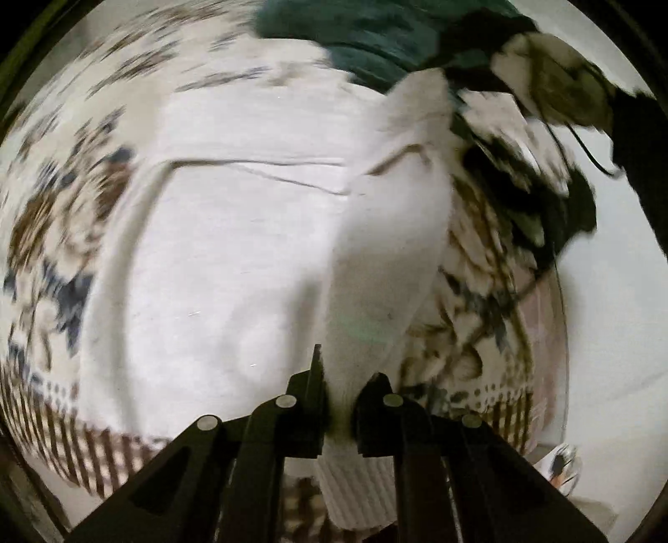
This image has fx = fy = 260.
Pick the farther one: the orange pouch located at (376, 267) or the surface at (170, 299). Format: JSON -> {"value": null}
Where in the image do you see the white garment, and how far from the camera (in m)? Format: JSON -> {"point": [234, 234], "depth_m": 0.246}
